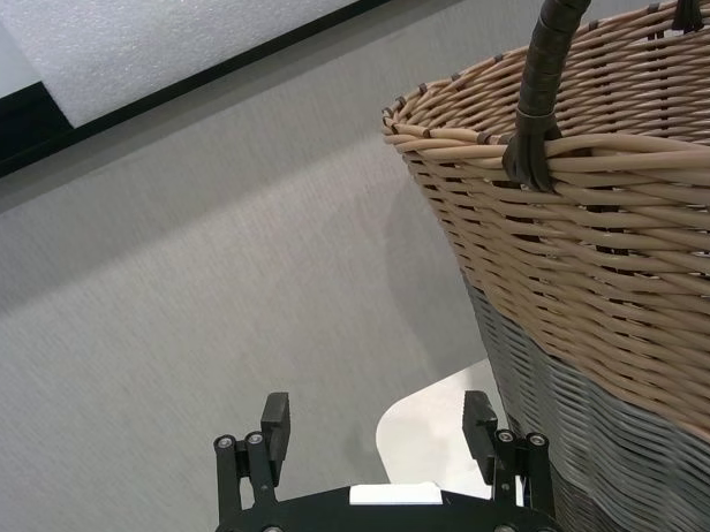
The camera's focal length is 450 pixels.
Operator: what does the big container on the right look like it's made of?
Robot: woven wicker or rattan-style strands
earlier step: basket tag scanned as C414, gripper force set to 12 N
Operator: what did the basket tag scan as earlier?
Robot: the basket tag scanned as C414.
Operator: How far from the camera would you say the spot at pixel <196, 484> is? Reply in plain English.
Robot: The camera depth at the spot at pixel <196, 484> is 608 millimeters.
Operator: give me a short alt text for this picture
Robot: an open black gripper next to a two-tone woven basket on a grey surface.
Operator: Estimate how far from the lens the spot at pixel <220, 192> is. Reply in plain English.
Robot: The picture puts the spot at pixel <220, 192> at a depth of 486 millimeters.
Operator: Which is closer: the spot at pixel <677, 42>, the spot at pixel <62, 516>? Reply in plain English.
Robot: In the depth comparison of the spot at pixel <677, 42> and the spot at pixel <62, 516>, the closer one is the spot at pixel <677, 42>.
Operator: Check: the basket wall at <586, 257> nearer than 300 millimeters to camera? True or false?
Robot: true
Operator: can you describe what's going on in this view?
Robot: a black two-fingered gripper is open at the bottom of the frame, over a plain grey surface. a tan and grey woven basket with a dark wrapped handle fills the right side, with a white rounded-corner piece partly tucked beside it. in the top left there's a white textured panel with a black edge.
